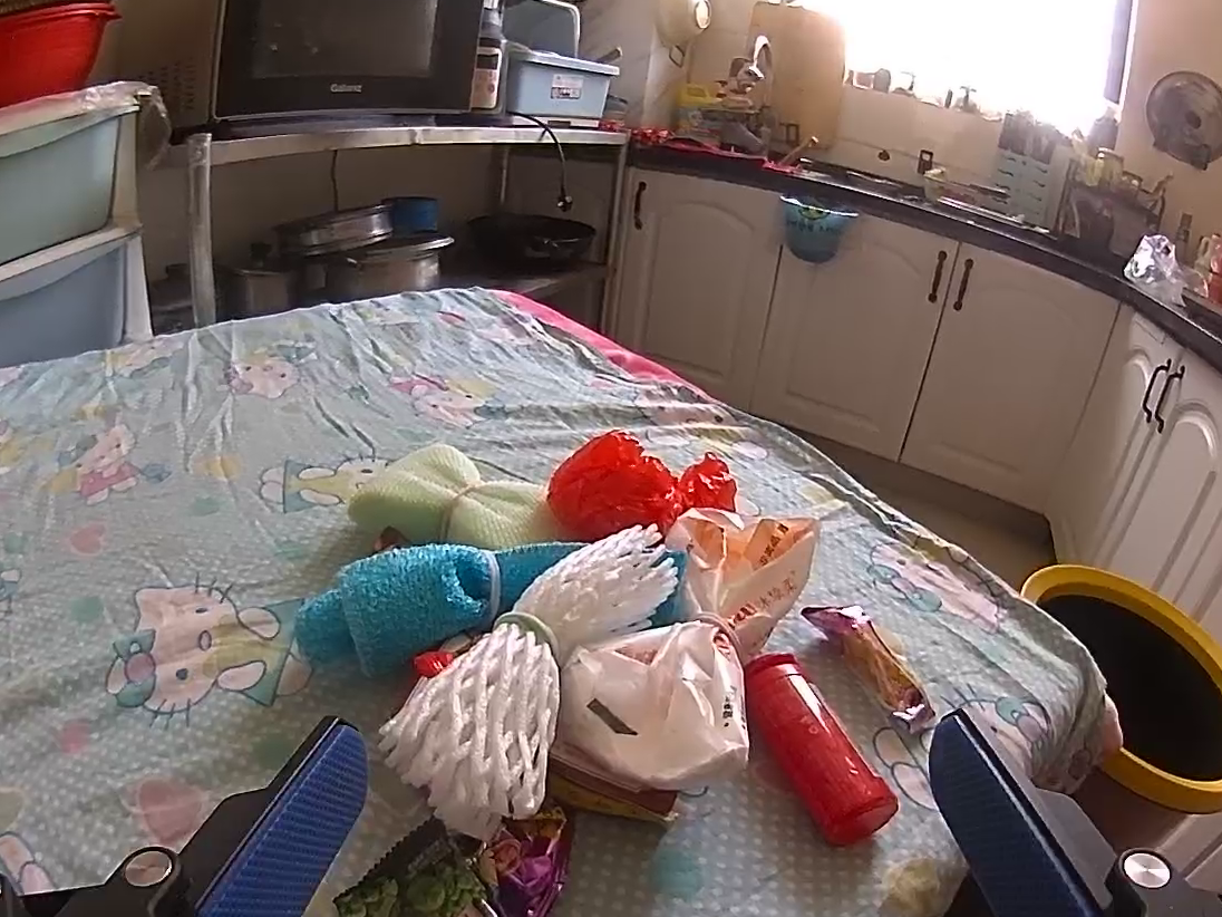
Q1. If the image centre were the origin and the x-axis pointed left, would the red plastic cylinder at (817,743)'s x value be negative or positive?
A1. negative

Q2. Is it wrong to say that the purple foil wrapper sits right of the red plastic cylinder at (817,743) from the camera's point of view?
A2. yes

